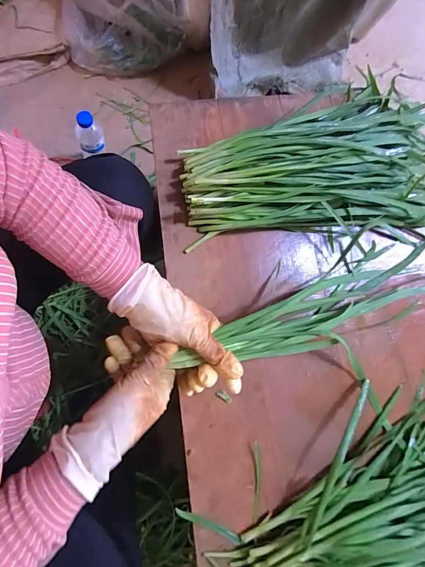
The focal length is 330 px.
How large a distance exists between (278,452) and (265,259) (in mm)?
250

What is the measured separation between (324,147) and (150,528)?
76.7cm

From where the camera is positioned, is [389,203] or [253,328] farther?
[389,203]

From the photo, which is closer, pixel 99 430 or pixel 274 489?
pixel 99 430

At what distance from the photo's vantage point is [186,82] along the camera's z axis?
92.0cm

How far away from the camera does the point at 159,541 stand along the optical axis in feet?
2.399

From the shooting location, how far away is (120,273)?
0.336 meters

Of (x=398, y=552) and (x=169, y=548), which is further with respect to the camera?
(x=169, y=548)

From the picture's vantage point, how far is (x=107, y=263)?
32.8 cm

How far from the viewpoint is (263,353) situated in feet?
1.370

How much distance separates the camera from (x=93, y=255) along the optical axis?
32.1cm

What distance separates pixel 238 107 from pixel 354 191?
23.3 cm

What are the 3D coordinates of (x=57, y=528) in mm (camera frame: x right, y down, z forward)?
(-131, 197, 308)

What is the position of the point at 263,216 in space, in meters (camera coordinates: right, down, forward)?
(0.073, -0.103, 0.473)

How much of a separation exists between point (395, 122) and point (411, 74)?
73.8 centimetres

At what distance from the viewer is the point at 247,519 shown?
0.470 m

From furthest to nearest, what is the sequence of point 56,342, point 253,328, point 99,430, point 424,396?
point 56,342 → point 424,396 → point 253,328 → point 99,430

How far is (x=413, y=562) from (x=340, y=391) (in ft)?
0.544

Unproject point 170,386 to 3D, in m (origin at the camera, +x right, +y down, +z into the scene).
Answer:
(-0.050, 0.108, 0.392)

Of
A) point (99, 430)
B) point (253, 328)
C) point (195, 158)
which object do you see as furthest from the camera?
point (195, 158)

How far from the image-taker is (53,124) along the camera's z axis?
32.66 inches

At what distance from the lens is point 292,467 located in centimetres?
48.5

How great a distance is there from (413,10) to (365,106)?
0.853 m
